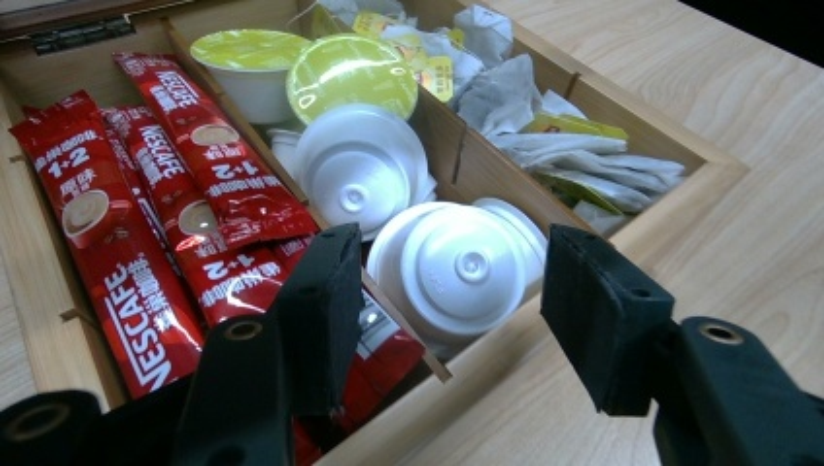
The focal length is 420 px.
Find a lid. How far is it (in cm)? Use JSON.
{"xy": [350, 68], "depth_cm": 17.4}
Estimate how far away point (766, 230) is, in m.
0.245
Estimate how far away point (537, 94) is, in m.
0.199
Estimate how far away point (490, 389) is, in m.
0.107
